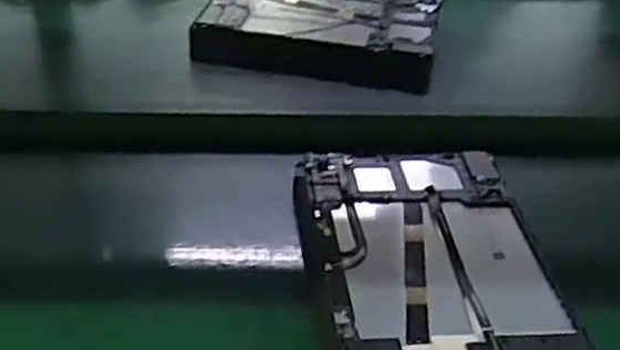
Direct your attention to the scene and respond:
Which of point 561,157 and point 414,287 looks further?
point 561,157

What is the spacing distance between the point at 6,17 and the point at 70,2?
0.077 m

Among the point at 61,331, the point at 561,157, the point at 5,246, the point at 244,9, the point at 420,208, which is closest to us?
the point at 61,331

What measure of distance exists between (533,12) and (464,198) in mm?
651

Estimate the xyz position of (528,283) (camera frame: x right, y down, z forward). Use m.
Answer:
(0.141, 0.071, 0.506)

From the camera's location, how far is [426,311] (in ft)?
1.560

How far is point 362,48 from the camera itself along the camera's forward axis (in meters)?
0.734

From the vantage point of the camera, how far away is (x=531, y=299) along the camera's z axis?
0.492 metres

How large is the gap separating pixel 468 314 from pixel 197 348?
0.558 feet

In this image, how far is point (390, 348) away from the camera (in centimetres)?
44.7

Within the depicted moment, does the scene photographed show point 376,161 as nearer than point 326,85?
Yes

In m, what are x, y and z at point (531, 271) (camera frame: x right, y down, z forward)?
(0.146, 0.064, 0.515)

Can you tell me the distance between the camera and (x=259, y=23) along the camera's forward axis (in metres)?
0.770

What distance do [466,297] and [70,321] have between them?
0.256 meters

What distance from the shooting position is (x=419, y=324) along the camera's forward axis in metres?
0.465

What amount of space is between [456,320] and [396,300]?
0.038 meters

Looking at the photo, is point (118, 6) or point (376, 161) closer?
point (376, 161)

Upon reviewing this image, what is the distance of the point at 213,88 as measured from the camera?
780mm

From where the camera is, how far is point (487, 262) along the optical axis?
51.5 cm

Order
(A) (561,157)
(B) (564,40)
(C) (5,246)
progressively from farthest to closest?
(B) (564,40)
(C) (5,246)
(A) (561,157)

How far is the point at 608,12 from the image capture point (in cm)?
105.8

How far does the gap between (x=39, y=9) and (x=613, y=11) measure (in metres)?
0.734

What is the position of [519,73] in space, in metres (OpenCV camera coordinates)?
(0.257, -0.125, 0.971)
